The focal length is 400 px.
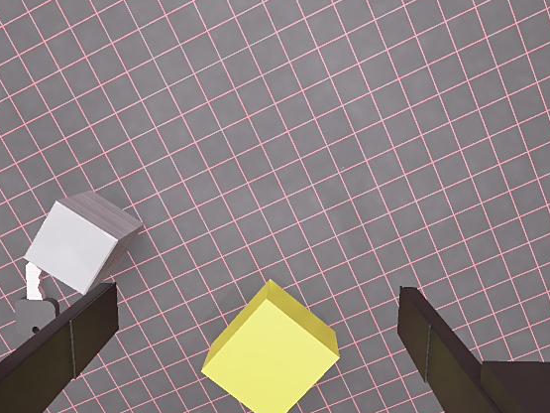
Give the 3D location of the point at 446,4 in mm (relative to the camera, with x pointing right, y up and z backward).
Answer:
(74, 87, -169)

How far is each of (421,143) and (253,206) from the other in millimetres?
84

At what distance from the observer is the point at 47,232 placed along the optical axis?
169 mm

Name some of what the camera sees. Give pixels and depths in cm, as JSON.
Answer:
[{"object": "cube", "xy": [83, 240], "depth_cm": 16.8}, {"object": "key", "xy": [34, 305], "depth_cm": 20.5}, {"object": "block", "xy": [272, 353], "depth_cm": 18.1}]

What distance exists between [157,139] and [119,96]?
0.025 m

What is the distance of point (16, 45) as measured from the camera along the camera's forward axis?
18.3 cm

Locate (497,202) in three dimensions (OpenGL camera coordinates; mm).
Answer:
(105, 2, -184)

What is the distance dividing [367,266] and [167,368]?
0.116m

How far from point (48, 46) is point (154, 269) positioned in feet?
0.371

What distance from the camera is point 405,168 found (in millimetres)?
184

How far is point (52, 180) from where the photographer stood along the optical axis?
195 mm

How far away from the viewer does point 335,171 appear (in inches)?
7.32

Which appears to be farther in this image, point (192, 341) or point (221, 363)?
point (192, 341)

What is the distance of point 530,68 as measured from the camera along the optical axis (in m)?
0.172

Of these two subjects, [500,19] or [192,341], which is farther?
[192,341]

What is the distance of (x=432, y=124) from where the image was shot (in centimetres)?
17.9

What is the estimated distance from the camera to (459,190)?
0.184 metres

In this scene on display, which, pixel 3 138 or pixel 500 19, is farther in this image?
pixel 3 138
